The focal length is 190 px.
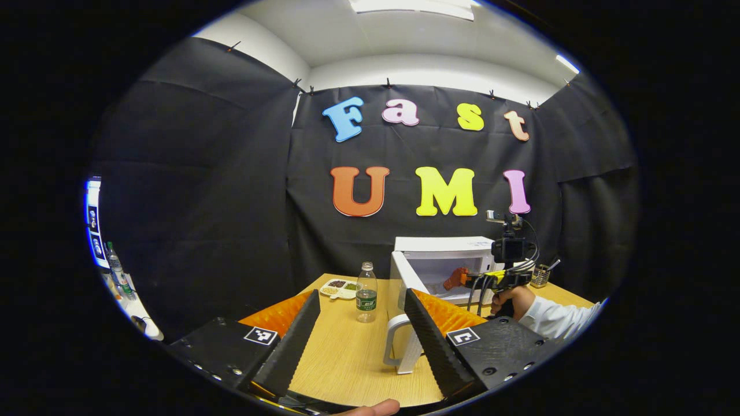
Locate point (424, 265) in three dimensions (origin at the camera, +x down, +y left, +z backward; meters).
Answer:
(0.204, -0.182, -0.556)

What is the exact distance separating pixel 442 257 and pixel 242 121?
1005 millimetres

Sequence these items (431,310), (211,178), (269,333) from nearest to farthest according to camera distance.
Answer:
(269,333) → (431,310) → (211,178)

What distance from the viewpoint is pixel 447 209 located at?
2.910ft

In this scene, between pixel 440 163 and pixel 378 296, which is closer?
pixel 378 296

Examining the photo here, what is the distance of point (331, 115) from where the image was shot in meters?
0.958

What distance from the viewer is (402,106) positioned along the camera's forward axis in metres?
0.936

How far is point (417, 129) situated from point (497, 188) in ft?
1.911

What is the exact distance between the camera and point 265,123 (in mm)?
721

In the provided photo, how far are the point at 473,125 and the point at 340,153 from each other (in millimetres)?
836

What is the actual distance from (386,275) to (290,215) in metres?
0.598

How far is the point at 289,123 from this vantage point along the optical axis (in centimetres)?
85.7

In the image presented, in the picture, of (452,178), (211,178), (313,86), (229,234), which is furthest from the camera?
(313,86)

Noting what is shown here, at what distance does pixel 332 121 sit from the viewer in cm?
96.0

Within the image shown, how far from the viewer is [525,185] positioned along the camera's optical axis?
77.1 cm

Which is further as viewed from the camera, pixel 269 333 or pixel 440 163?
pixel 440 163

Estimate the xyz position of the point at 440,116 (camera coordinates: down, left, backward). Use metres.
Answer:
(-0.637, -0.433, -0.913)

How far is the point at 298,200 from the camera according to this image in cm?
88.1

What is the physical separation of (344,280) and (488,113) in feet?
4.556

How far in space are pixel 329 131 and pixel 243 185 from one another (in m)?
0.592

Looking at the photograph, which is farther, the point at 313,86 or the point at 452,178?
the point at 313,86

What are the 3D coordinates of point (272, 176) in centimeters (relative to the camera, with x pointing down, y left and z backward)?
(-18.3, 45.7, -79.2)

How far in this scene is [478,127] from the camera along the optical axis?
0.883 m
